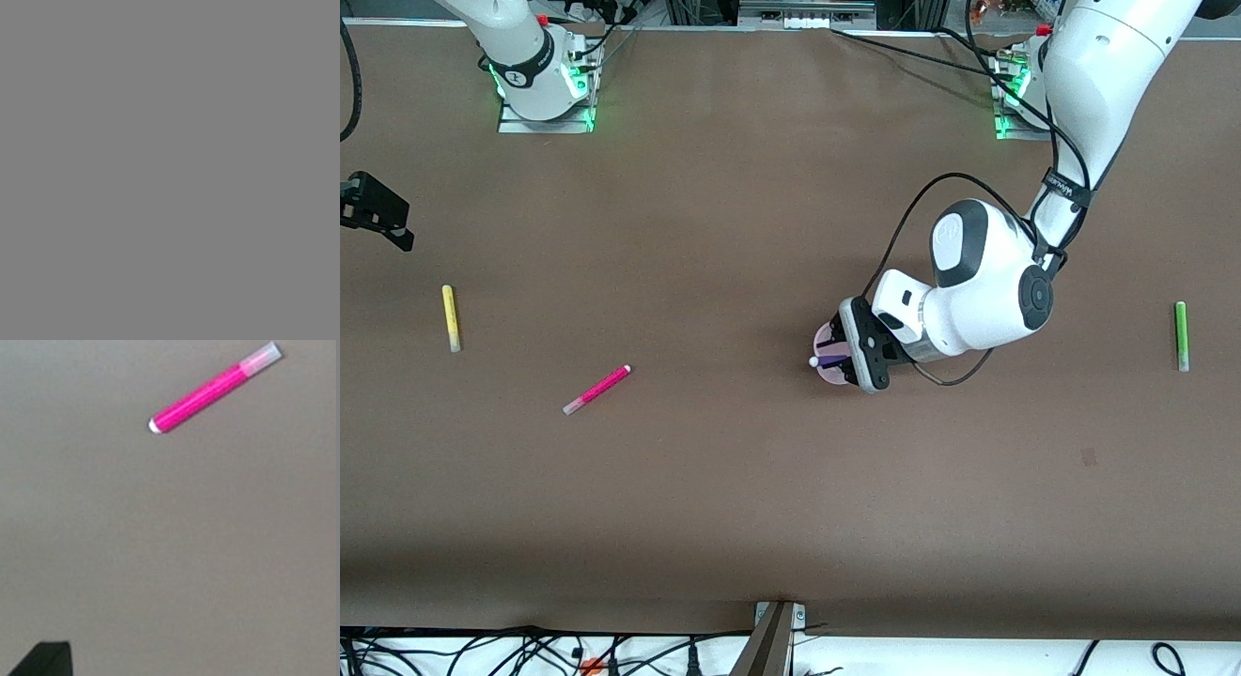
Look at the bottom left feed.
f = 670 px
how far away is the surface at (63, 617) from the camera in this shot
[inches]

approximately 26.7 in

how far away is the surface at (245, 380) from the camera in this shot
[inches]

approximately 23.3 in

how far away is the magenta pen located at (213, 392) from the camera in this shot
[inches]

approximately 23.6 in

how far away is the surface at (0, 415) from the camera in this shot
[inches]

approximately 26.0 in

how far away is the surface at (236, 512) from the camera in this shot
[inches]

approximately 24.3 in

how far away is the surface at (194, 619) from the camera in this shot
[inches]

approximately 25.4 in

